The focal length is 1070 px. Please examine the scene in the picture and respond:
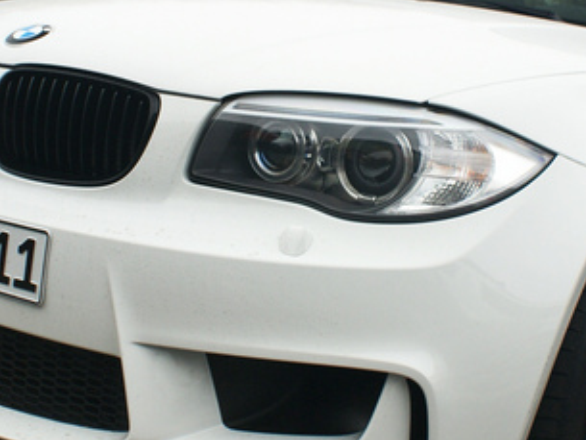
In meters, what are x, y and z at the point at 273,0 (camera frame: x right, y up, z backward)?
(-0.04, 0.50, -2.43)

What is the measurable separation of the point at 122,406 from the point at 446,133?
0.71m

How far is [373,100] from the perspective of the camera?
1752 mm

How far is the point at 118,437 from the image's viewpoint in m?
1.80

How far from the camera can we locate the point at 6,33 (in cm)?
207

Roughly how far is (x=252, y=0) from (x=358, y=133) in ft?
2.61

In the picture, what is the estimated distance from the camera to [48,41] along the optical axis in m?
1.98

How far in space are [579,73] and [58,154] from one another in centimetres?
98

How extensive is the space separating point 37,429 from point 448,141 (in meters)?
0.85

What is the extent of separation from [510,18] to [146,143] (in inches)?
43.7

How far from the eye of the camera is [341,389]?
176 centimetres

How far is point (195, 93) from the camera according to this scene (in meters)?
1.80

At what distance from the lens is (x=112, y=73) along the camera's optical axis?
185cm

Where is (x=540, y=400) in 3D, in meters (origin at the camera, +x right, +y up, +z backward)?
(0.42, -0.31, -1.81)

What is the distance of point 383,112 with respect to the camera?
1.75m

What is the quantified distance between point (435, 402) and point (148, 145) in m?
0.63

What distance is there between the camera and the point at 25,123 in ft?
6.34

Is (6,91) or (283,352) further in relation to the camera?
(6,91)

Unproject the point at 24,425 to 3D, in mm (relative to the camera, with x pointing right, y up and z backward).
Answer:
(-464, -355, -1875)
